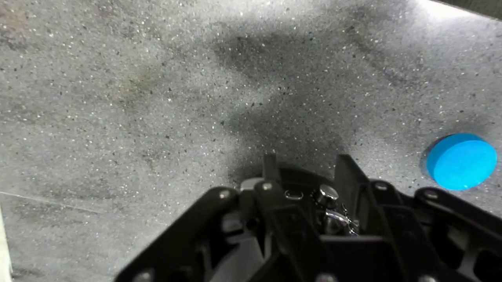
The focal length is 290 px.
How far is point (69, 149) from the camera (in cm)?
37.7
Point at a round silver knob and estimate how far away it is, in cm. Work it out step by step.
Pixel: (326, 194)
Edge pixels: (317, 190), (336, 202)
Size in pixels = sqrt((336 - 317)^2 + (202 - 190)^2) = 22 px
True size: about 2.3 cm
Depth = focal length * true size / size in pixels = 290 * 2.3 / 22 = 30.3 cm
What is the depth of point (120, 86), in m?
0.34
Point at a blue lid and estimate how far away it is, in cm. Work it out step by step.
Pixel: (462, 155)
Edge pixels: (440, 140), (481, 181)
Size in pixels = sqrt((481 - 440)^2 + (181 - 140)^2) = 58 px
True size: about 7.5 cm
Depth = focal length * true size / size in pixels = 290 * 7.5 / 58 = 37.5 cm
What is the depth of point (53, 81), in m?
0.34
